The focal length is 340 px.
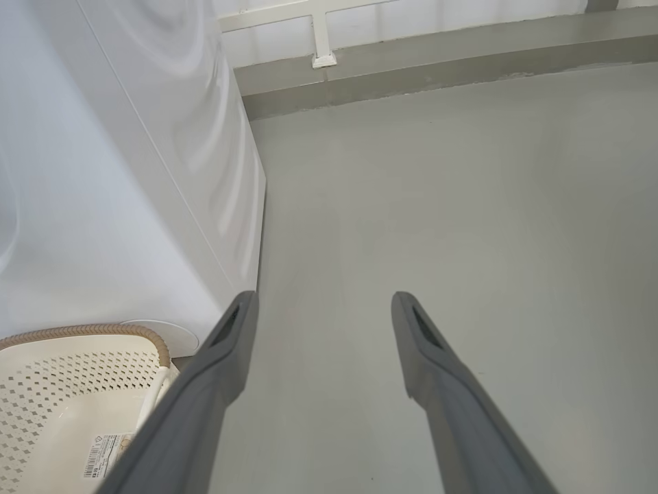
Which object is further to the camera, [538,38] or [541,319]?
[538,38]

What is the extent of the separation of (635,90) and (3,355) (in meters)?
1.424

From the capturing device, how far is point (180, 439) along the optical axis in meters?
0.057

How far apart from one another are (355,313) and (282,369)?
14.4cm

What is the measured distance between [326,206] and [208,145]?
329 mm

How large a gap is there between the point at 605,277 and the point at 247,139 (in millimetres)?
657

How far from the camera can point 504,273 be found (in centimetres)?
55.5

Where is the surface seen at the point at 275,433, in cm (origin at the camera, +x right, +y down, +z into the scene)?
(-7.1, 24.4, 41.9)

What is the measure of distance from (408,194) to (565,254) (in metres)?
0.299

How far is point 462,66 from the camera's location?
0.994 metres

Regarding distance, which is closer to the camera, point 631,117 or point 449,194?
point 449,194

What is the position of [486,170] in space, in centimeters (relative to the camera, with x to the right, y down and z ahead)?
(33.2, -16.1, 74.2)

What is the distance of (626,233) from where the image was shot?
58.2 centimetres

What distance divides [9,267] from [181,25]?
33.2cm

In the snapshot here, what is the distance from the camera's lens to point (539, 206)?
64.9cm

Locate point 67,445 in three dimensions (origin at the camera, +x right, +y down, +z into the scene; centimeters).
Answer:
(-37.1, 28.0, 42.7)

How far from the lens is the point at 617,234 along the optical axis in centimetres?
58.2

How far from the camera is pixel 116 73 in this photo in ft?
0.828

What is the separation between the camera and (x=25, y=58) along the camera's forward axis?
0.196 metres

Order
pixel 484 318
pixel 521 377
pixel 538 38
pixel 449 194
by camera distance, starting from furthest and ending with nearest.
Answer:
pixel 538 38 → pixel 449 194 → pixel 484 318 → pixel 521 377

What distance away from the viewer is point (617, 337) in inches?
18.09

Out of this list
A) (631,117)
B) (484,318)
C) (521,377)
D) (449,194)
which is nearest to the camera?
(521,377)
